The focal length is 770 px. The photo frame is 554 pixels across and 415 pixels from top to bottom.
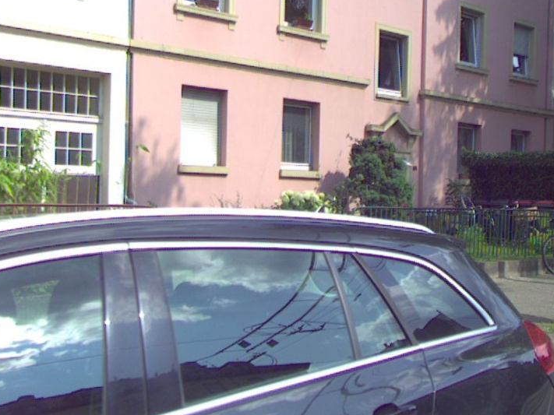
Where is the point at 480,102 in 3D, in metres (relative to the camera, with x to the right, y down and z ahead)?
(5.96, -2.99, 23.01)

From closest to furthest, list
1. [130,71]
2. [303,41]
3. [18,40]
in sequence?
[18,40]
[130,71]
[303,41]

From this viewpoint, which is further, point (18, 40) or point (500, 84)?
point (500, 84)

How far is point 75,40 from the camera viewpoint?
46.4 ft

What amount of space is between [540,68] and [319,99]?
10158mm

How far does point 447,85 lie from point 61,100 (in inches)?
432

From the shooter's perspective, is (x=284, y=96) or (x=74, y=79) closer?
(x=74, y=79)

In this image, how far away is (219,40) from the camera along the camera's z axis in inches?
649

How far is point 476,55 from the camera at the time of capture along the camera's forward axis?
23.4m

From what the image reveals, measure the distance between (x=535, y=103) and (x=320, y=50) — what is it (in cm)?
964

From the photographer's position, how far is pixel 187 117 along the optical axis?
1621 cm

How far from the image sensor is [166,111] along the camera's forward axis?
51.1ft

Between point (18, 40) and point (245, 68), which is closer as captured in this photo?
point (18, 40)

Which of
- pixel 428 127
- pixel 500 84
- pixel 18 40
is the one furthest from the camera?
pixel 500 84

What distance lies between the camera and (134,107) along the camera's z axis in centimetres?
1507

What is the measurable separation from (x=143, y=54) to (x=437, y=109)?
9.60 meters

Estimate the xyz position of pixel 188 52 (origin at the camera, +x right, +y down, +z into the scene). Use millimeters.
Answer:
(-1825, -3079, 15856)

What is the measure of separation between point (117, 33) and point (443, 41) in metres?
10.5

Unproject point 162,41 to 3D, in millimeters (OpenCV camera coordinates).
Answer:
(-2317, -3219, 15447)

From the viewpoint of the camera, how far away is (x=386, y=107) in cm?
2038

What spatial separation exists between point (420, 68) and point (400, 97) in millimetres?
1118

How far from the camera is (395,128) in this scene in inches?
812

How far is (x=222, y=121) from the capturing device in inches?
661
